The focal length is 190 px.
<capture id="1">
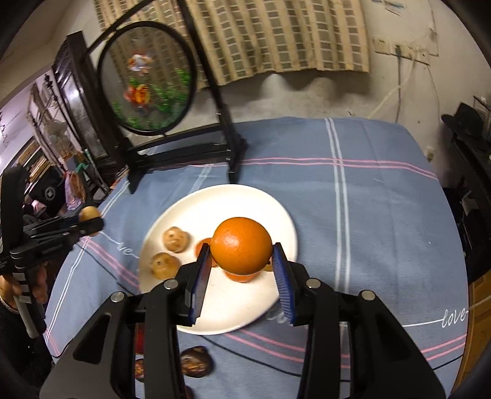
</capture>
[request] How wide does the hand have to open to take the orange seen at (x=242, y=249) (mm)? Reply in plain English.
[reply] Somewhere near 38 mm.
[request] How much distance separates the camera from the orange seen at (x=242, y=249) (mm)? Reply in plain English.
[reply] The camera is 103 mm from the orange seen at (x=242, y=249).
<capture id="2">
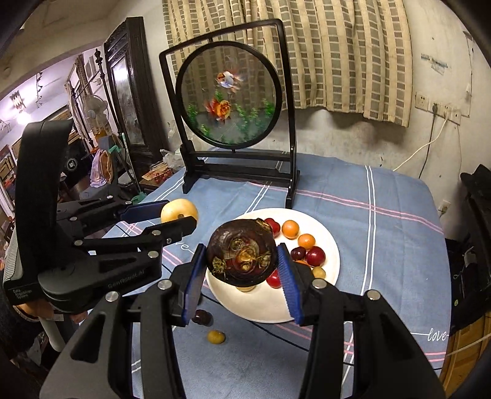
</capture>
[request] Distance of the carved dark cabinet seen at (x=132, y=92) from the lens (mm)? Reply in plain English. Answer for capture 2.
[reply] Maybe 1193 mm.
